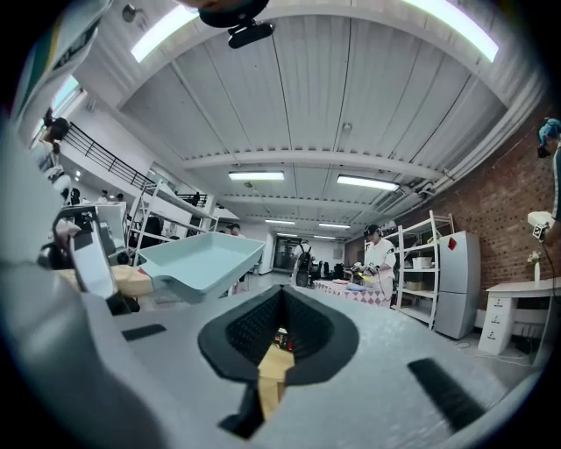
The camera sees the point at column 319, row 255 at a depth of 664.5 cm.
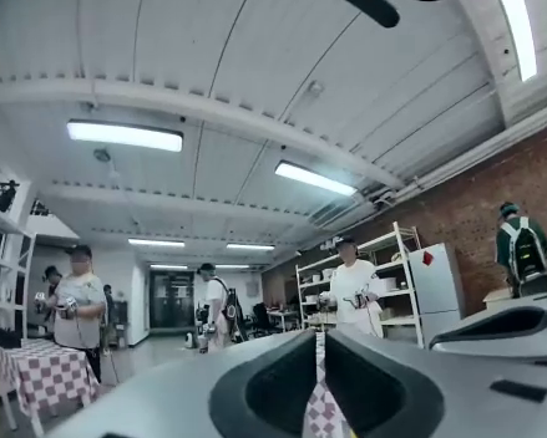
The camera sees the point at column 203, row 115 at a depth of 166.1 cm.
